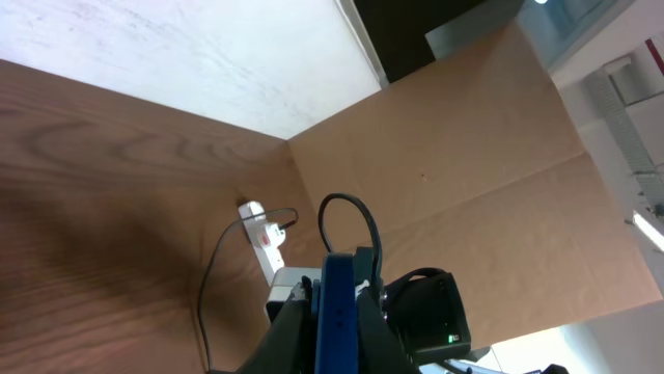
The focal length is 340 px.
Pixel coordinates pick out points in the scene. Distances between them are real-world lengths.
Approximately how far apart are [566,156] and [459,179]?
274 millimetres

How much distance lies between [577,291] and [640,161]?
249.7cm

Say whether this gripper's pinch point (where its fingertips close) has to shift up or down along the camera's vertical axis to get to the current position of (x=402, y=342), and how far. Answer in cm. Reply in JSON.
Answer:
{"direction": "down", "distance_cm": 8.2}

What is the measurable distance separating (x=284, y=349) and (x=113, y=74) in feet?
1.853

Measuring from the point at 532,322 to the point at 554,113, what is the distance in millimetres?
563

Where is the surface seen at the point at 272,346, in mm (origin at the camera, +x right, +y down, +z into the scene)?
(-12, 30, 63)

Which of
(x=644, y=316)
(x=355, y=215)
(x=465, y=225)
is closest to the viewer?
(x=465, y=225)

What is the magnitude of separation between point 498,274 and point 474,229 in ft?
0.460

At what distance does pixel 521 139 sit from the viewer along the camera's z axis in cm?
91.3

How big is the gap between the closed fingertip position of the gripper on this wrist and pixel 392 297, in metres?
0.192

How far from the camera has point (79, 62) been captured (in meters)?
0.441

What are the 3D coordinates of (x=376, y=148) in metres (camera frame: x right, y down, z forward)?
(0.129, -0.124, 1.053)

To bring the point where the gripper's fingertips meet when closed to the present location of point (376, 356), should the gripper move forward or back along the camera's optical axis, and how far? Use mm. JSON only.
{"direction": "back", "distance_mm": 35}

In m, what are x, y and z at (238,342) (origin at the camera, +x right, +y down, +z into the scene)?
(-0.157, 0.251, 0.545)

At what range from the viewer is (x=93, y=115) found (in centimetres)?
46.9

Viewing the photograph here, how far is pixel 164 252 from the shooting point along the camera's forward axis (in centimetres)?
48.3

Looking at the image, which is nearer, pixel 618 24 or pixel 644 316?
pixel 618 24

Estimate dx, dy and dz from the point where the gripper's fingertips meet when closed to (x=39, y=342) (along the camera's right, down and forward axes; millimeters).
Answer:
(-270, 108, 212)

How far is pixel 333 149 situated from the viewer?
43.35 inches

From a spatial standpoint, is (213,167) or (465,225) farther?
(465,225)

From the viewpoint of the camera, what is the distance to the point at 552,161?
888 millimetres

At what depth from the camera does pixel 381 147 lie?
1.048 metres

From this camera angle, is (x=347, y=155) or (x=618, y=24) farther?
(x=618, y=24)

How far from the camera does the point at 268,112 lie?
86.8cm

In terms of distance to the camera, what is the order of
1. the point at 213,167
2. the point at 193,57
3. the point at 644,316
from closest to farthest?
the point at 193,57 < the point at 213,167 < the point at 644,316

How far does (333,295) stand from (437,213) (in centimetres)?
96.4

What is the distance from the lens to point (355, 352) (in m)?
0.068
